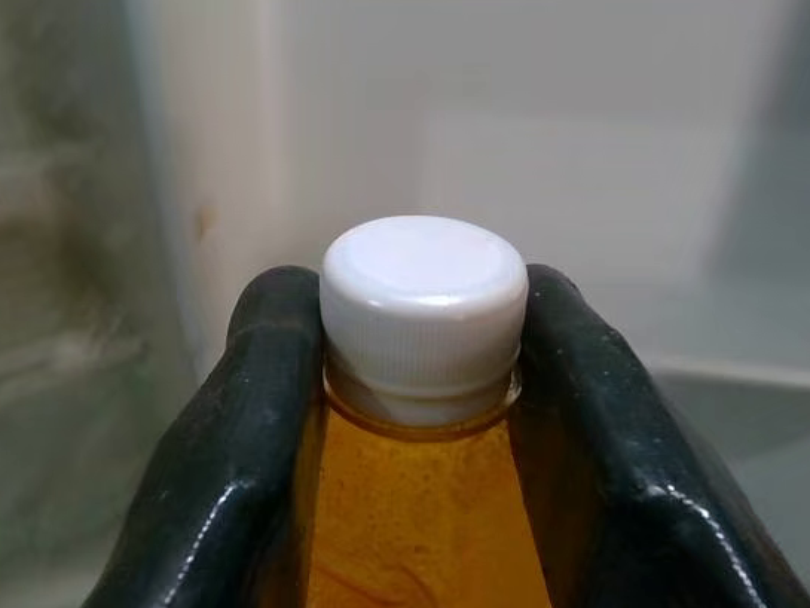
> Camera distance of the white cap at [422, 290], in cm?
Roughly 7.4 cm from the viewpoint.
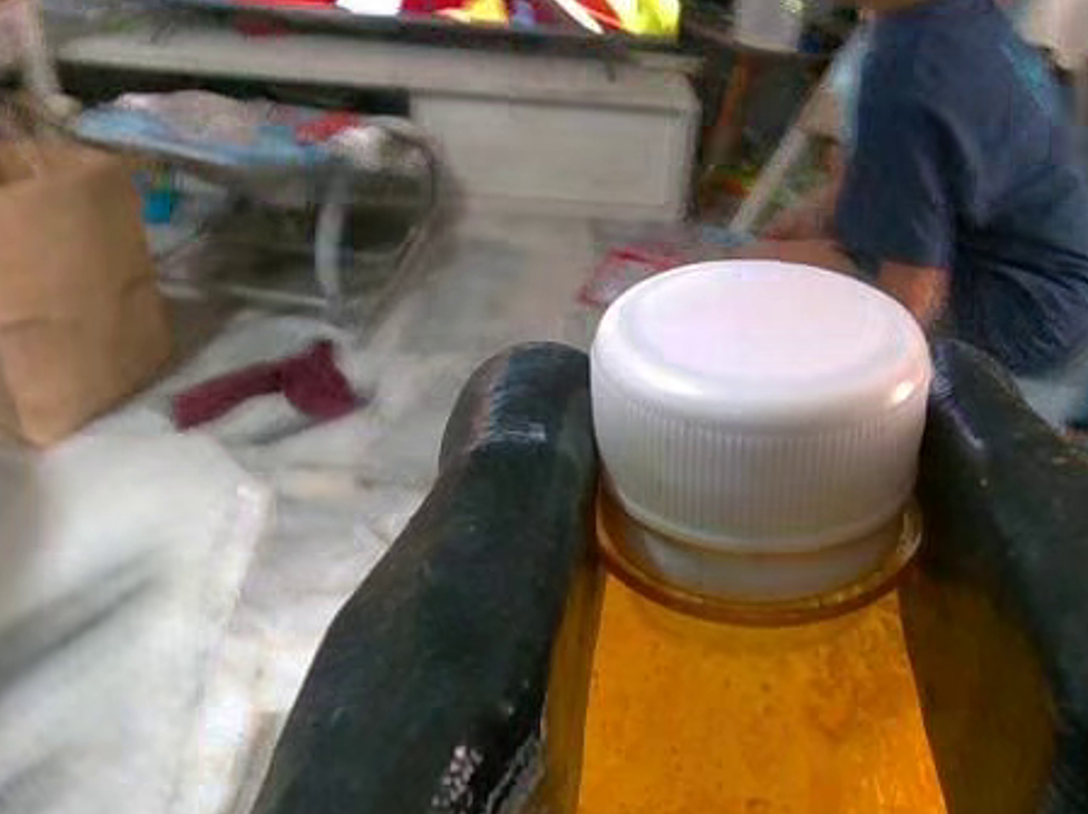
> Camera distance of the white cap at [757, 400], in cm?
Roughly 7.1 cm from the viewpoint.
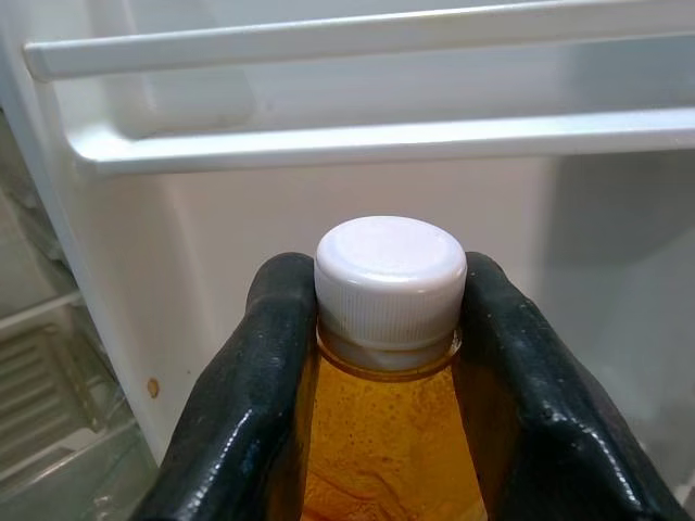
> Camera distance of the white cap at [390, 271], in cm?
Roughly 7.4 cm from the viewpoint.
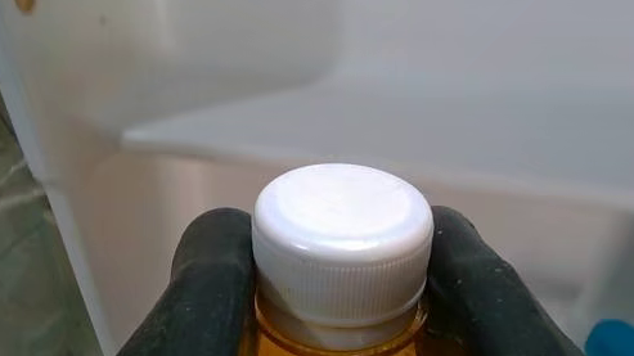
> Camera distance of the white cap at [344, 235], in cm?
Roughly 7.2 cm from the viewpoint.
